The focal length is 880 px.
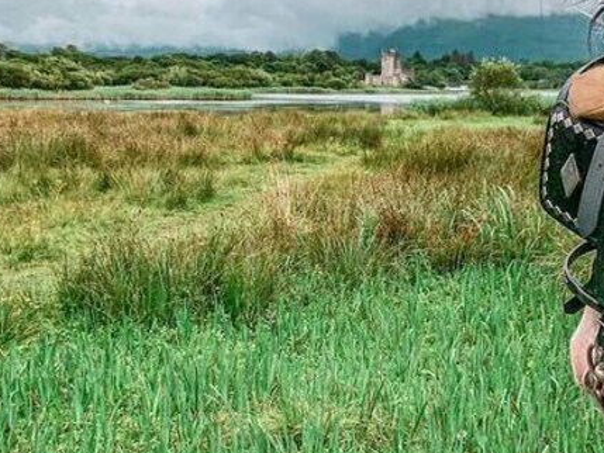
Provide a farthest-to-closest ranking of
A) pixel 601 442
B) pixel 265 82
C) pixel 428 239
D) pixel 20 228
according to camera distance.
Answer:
pixel 265 82 → pixel 20 228 → pixel 428 239 → pixel 601 442

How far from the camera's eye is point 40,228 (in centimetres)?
701

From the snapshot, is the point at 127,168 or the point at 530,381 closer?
the point at 530,381

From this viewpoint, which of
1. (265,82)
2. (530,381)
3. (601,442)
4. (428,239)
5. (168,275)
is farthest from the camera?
(265,82)

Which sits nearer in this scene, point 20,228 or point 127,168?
point 20,228

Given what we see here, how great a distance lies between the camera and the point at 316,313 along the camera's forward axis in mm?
4169

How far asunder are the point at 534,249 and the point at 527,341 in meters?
1.90

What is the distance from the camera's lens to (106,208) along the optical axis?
25.7ft

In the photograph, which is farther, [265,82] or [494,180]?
[265,82]

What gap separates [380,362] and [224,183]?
6.43 meters

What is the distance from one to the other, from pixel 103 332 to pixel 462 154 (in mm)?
5891

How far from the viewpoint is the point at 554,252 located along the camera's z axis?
530cm

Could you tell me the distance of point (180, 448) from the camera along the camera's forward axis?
2.61 m

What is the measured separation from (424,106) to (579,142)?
87.3 feet

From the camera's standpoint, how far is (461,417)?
105 inches

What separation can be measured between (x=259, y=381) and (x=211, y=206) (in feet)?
17.4

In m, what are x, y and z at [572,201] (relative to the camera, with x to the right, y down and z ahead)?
(0.36, -0.03, 1.13)

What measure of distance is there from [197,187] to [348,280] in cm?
405

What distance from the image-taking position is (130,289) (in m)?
4.45

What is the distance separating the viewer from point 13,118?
1663 centimetres

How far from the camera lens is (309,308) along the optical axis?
432 centimetres

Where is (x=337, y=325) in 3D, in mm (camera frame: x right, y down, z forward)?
(163, 450, 4005)

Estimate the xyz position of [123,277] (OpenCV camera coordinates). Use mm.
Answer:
(-889, 257, 4509)
